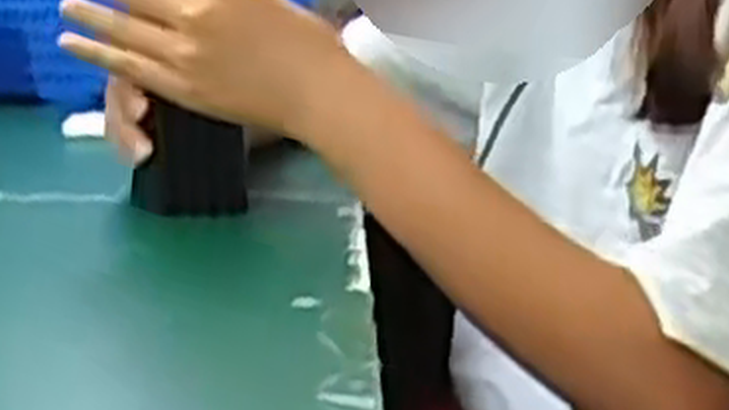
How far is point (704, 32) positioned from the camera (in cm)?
73.9

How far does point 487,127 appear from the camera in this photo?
0.89 m

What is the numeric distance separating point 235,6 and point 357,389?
0.28m

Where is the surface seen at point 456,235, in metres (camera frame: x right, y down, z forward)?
(0.044, 0.015, 0.656)

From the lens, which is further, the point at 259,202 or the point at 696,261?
the point at 259,202

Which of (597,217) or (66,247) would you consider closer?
(66,247)

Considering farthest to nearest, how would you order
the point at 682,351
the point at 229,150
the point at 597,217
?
the point at 597,217 > the point at 229,150 > the point at 682,351

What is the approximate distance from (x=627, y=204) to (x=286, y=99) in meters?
0.26

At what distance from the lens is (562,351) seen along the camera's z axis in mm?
662

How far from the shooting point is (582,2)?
1.03 meters

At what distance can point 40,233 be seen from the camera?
2.293ft

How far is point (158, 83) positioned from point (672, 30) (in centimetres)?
27.8

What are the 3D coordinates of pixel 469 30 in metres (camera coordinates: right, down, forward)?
(0.086, -0.143, 1.110)

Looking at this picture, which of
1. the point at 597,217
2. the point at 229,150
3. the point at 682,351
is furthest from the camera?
the point at 597,217

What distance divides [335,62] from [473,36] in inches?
18.00

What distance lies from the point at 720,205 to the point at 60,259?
1.061 feet

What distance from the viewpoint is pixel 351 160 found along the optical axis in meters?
0.67

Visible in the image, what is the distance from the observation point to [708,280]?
64.8 cm

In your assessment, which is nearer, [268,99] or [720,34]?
[268,99]

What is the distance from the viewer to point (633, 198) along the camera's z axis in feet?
2.66

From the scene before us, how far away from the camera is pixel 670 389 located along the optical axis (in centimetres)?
65.1

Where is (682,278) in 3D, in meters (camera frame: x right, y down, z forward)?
(0.153, 0.036, 0.649)

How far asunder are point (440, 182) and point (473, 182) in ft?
0.06
